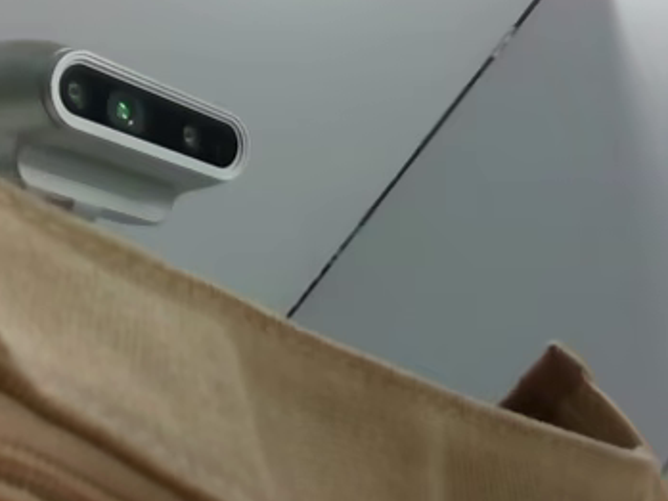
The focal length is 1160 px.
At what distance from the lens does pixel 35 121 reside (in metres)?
0.312

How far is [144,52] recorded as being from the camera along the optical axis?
875mm

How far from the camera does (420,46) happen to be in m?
1.058

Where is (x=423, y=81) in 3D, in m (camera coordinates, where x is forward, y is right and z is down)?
(1.065, 0.083, -0.156)

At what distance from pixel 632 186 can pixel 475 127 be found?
0.660ft

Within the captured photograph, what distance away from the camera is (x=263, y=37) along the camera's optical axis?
94.3cm

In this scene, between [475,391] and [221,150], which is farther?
[475,391]

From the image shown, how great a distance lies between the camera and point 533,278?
87.5 centimetres

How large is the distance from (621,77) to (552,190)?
0.132 metres

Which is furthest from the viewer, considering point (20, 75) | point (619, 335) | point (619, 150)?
point (619, 150)

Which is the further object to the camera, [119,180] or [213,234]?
[213,234]

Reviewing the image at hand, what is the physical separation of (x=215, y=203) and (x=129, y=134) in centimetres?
60.2

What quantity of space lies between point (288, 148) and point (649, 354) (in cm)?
35.6

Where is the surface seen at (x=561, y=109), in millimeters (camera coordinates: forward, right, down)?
(1002, 196, -121)

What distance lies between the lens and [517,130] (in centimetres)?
101.5

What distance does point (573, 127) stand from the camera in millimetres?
976

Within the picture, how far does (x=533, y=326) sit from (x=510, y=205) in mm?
143

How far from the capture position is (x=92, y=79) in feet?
1.045

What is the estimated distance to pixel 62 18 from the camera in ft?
2.717

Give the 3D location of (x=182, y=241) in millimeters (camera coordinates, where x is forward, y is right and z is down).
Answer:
(916, -120, -7)

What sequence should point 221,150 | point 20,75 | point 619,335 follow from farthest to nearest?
1. point 619,335
2. point 221,150
3. point 20,75

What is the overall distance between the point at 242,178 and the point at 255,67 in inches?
3.59

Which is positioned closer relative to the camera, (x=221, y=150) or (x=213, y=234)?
(x=221, y=150)
